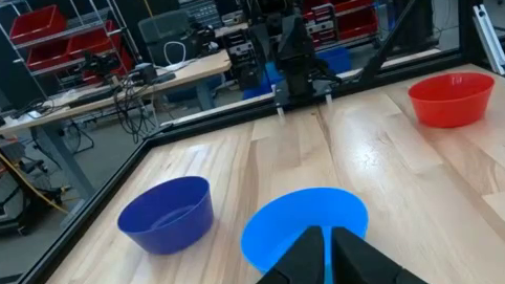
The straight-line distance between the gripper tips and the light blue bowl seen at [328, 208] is twenty-five centimetres.
